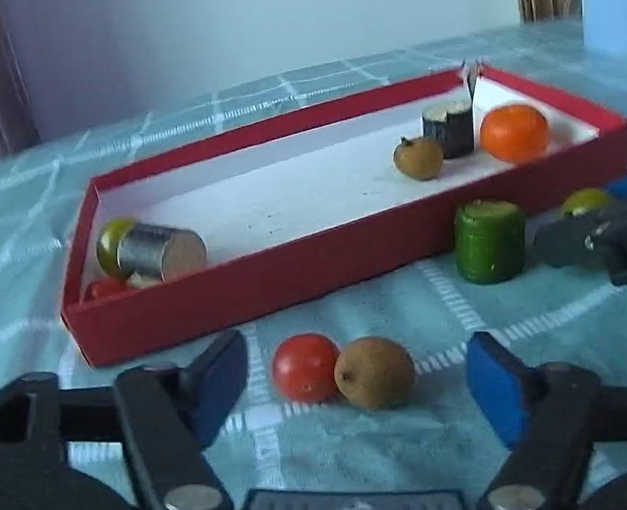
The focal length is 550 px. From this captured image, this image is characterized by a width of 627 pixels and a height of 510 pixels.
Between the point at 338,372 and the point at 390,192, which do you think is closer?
the point at 338,372

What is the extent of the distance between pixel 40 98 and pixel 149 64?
326mm

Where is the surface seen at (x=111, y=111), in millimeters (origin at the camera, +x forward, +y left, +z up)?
(1269, 504, 344)

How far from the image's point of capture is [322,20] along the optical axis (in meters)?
1.137

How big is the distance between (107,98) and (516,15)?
984 millimetres

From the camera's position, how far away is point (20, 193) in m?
0.500

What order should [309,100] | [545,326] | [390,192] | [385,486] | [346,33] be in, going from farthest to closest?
[346,33], [309,100], [390,192], [545,326], [385,486]

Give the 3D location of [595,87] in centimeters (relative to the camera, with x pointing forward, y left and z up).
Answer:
(42.4, -24.7, 14.4)

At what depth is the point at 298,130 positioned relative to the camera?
40.4 centimetres

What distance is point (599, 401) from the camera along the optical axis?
84 mm

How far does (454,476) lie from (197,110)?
55.9 centimetres

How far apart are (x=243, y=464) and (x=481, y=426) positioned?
78 mm

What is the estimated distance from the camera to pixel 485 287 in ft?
0.761

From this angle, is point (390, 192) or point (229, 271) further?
point (390, 192)

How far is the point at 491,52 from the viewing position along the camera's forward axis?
60.2 cm

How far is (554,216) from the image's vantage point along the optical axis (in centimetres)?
26.2

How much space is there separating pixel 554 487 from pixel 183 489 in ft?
0.157

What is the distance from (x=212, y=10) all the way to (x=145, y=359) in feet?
3.570

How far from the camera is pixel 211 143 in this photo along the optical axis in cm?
39.2

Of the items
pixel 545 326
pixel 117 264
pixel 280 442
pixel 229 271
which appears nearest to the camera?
pixel 280 442

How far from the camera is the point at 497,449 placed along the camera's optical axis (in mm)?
153

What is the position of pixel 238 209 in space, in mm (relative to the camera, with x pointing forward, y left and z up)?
(348, 48, 29)
